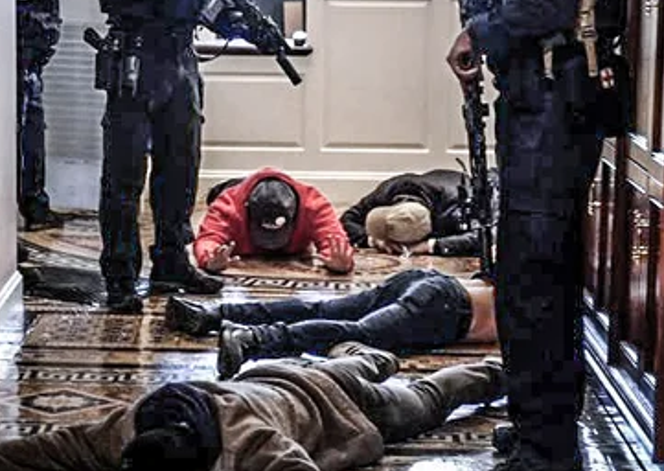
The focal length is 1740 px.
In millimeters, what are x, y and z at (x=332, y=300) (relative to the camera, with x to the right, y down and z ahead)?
(0, 218, 5817)

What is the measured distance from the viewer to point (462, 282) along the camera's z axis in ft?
19.6

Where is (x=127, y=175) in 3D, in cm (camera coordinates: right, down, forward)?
(-73, -21, 622)

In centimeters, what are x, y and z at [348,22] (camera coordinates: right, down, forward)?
(8, -102, 832)

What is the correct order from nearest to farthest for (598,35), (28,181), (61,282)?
(598,35)
(61,282)
(28,181)

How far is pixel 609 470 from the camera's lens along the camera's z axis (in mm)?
4552

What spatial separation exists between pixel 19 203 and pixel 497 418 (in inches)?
135

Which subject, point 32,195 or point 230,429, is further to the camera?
point 32,195

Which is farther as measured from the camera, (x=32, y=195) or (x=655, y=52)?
(x=32, y=195)

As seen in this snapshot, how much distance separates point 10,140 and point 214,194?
6.38ft

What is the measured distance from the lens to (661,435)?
4232mm

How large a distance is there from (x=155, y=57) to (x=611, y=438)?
92.2 inches

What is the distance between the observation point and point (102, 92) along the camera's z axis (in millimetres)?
7863

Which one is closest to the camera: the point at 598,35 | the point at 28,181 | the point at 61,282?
the point at 598,35

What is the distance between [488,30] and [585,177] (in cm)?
43

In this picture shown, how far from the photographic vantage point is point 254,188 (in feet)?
23.0

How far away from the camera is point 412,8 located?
8314 mm

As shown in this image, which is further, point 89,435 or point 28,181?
point 28,181

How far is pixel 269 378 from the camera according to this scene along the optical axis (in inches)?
179

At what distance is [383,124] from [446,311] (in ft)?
9.58

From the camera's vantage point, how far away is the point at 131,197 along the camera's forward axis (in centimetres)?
625

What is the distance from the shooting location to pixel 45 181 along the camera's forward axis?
7.90 meters

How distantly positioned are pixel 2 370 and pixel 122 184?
1067 mm
